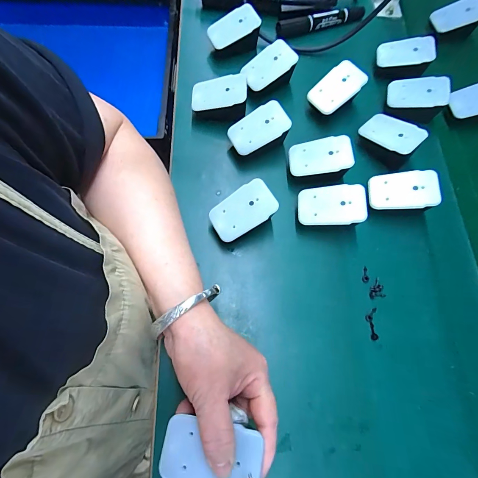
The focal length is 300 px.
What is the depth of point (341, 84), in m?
0.37
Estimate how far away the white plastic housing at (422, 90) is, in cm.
38.2
